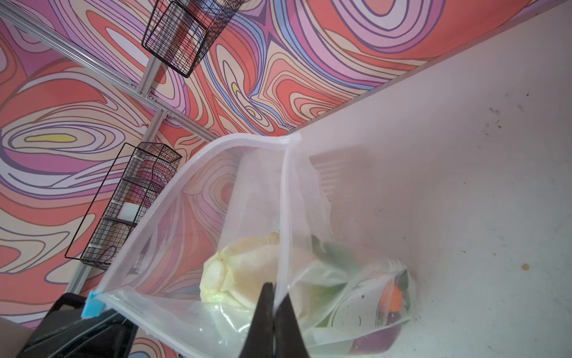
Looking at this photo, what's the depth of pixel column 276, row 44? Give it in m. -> 0.524 meters
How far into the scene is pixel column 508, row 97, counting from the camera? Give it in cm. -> 32.1 centimeters
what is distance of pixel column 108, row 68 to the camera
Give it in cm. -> 69.4 centimeters
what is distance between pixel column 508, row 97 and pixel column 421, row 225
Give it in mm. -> 235 millimeters
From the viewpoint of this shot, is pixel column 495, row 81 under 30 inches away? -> yes
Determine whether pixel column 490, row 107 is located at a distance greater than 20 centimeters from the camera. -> yes
